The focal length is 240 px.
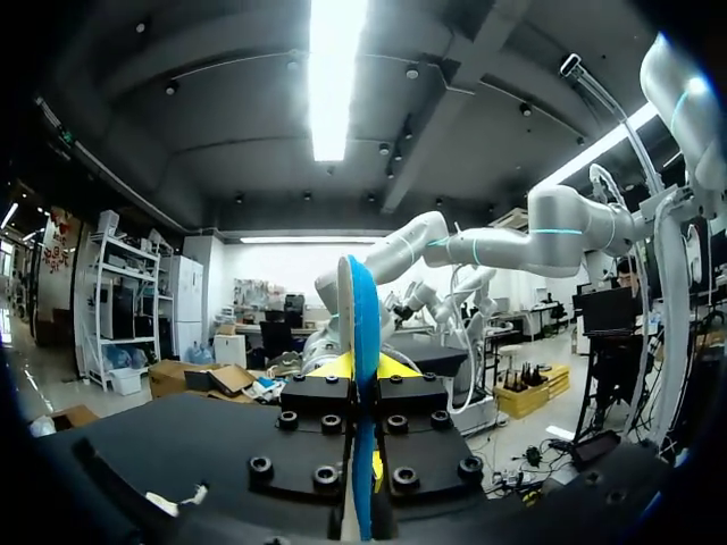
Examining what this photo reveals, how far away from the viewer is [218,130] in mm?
2502

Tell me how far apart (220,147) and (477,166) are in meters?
4.302

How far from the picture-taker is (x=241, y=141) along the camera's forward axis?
9.294ft

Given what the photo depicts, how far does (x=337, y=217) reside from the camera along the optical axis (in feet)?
15.706

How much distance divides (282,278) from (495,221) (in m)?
4.738

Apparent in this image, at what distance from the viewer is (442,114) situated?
2106 millimetres

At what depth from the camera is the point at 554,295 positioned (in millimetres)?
5245

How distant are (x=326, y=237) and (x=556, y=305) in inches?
241.28

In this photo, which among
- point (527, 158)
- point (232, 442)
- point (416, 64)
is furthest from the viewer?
point (527, 158)

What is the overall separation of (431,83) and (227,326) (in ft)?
15.849

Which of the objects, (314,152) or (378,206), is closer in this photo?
(314,152)

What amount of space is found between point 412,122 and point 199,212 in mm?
4356

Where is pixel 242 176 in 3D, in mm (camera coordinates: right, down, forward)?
(-2213, -1613, 3692)

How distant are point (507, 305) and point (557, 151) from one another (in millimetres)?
3726

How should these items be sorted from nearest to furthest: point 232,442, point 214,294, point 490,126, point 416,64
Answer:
1. point 232,442
2. point 416,64
3. point 490,126
4. point 214,294

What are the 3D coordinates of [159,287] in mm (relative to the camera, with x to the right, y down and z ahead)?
(-3340, 349, 2811)

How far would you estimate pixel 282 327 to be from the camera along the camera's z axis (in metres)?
3.255

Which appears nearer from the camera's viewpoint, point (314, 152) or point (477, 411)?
point (477, 411)

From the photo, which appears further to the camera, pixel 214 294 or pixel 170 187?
pixel 214 294

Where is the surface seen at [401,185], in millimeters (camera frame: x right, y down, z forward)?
(575, -1305, 3704)

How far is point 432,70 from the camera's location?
73.62 inches

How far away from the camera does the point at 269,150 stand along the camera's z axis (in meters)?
3.160

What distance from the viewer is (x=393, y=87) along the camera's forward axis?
2.172 meters
